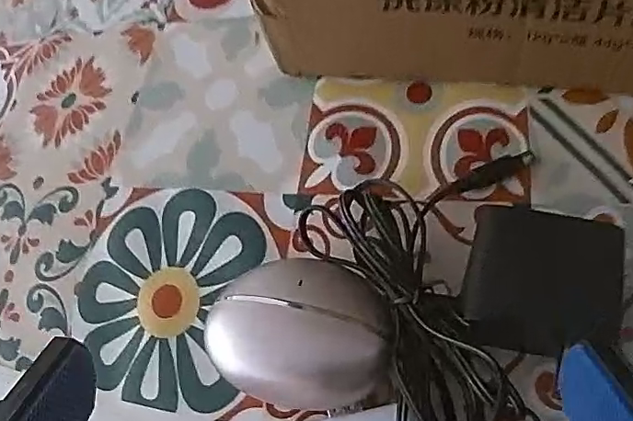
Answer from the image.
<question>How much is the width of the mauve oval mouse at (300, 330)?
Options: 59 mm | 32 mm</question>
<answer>59 mm</answer>
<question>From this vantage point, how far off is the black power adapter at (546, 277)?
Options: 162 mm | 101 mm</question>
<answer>162 mm</answer>
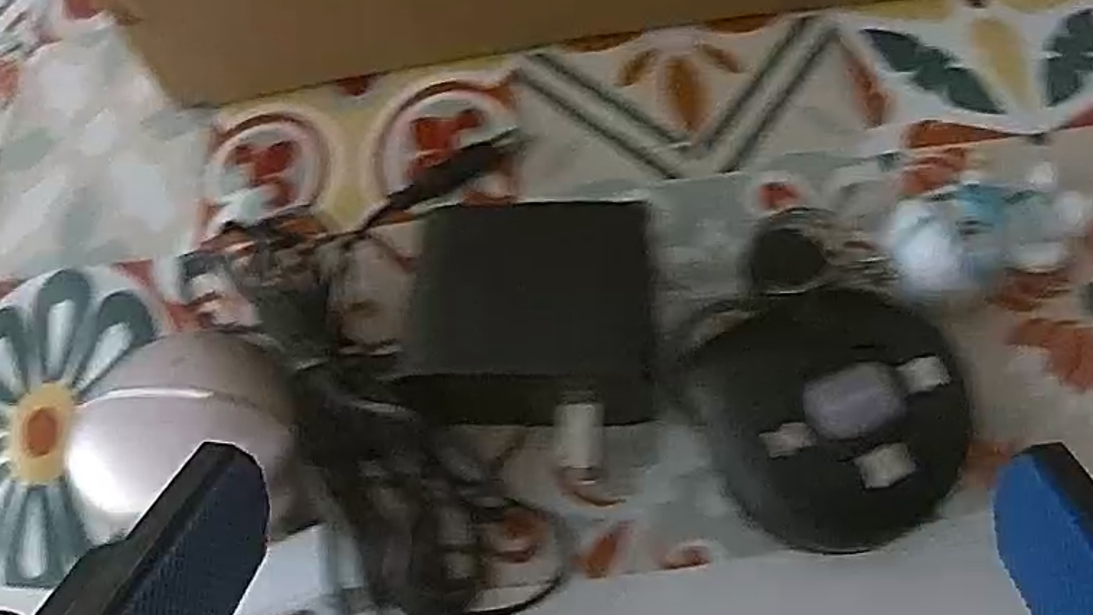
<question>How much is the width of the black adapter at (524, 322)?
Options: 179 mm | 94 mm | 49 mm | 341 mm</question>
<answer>49 mm</answer>
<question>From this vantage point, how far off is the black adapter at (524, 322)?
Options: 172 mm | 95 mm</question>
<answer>172 mm</answer>
